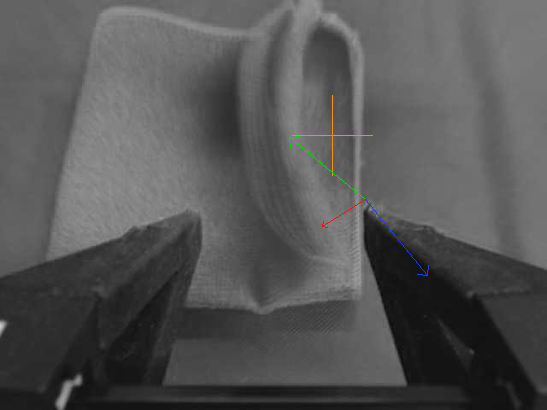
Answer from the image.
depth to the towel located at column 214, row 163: 10 inches.
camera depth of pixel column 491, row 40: 12 inches.
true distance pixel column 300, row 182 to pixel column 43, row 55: 7 inches.
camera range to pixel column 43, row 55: 12 inches.
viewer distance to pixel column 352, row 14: 12 inches.
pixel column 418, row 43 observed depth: 12 inches.
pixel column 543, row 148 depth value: 11 inches.
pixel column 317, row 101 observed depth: 11 inches.
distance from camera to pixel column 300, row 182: 10 inches.
